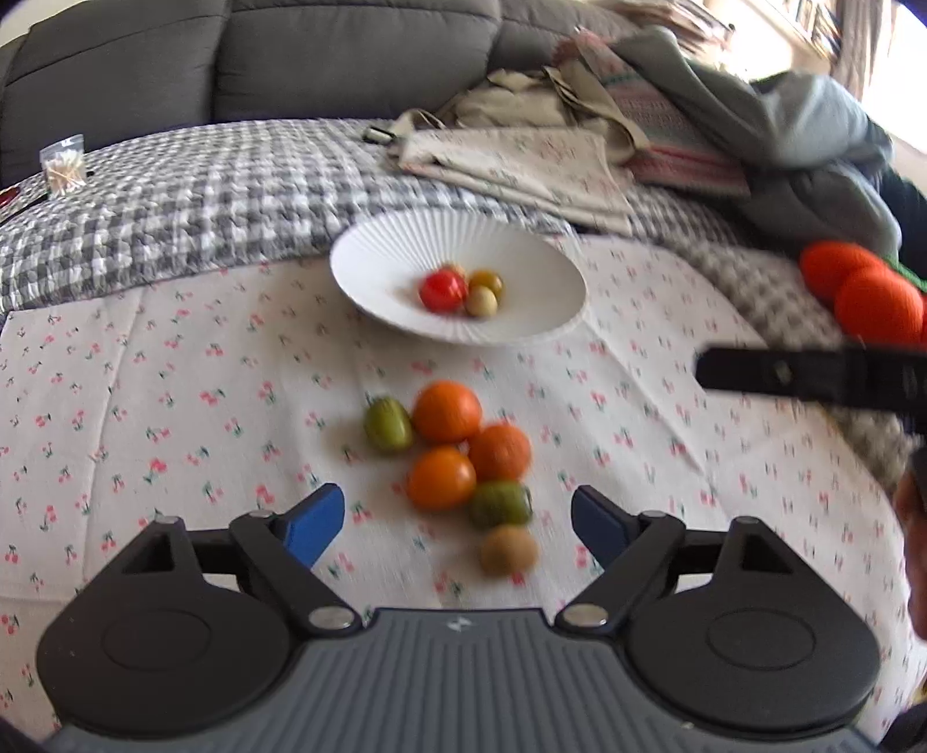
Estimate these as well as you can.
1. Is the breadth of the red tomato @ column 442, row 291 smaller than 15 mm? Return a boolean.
False
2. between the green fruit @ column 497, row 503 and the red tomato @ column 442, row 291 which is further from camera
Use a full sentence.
Ranking the green fruit @ column 497, row 503 and the red tomato @ column 442, row 291 by depth, the farther comes out as the red tomato.
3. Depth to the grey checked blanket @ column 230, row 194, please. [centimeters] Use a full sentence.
Along the camera's viewing axis, the grey checked blanket @ column 230, row 194 is 36.6 cm out.
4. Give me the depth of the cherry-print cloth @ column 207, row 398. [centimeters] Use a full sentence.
The cherry-print cloth @ column 207, row 398 appears at a camera distance of 26.1 cm.
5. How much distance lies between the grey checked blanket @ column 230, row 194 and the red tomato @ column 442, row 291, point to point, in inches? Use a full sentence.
The segment joining the grey checked blanket @ column 230, row 194 and the red tomato @ column 442, row 291 has a length of 10.0 in.
